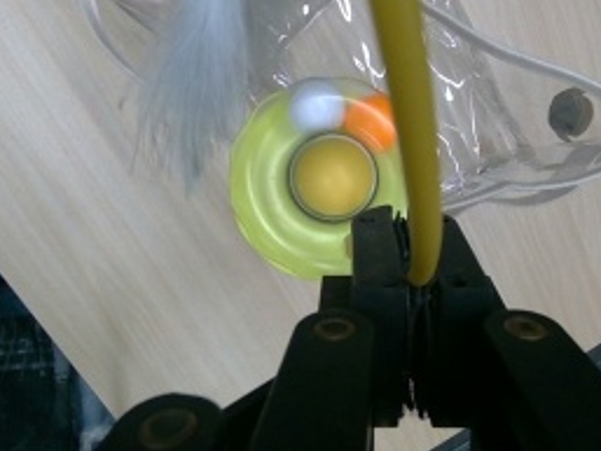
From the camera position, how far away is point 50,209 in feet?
1.436

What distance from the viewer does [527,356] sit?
66 mm

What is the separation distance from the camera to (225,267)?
0.464 meters

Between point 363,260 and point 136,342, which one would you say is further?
point 136,342

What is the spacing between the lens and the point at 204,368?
1.584 feet

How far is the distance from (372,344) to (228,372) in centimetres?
43.7

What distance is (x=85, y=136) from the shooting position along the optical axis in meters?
0.428

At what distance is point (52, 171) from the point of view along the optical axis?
1.416 ft

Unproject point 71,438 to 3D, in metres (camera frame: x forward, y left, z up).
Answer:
(0.490, 0.207, -0.194)

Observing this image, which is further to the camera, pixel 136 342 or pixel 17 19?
pixel 136 342

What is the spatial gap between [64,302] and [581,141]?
1.635 ft

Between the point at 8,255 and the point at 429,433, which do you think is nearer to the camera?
the point at 8,255

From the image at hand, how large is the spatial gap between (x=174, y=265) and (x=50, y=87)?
0.172 meters

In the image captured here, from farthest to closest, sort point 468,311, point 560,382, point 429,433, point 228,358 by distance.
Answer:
1. point 429,433
2. point 228,358
3. point 468,311
4. point 560,382

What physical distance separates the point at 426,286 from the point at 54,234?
0.420 metres

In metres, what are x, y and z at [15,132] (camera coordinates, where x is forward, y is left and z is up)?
(0.422, 0.222, 0.074)

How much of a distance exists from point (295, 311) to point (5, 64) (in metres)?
0.309

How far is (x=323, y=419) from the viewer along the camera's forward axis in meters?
0.058

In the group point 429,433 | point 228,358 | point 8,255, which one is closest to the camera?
point 8,255

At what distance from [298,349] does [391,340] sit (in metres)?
0.019

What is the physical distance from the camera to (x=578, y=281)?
1.661 feet

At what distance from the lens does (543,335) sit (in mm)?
71

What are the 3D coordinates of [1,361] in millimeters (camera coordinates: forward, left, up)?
(474, 259, -118)
